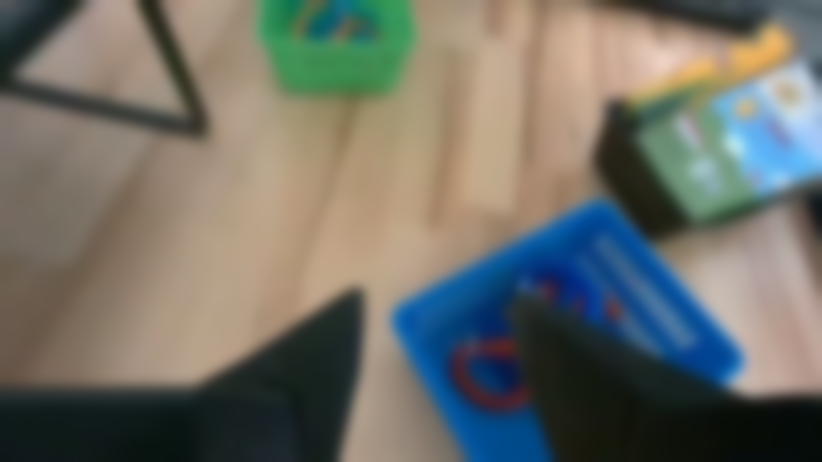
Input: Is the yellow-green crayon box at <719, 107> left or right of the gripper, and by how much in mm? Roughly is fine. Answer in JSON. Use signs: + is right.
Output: {"right_mm": 195}
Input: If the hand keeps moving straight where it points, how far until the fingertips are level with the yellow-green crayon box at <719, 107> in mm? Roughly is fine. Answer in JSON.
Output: {"answer_mm": 189}
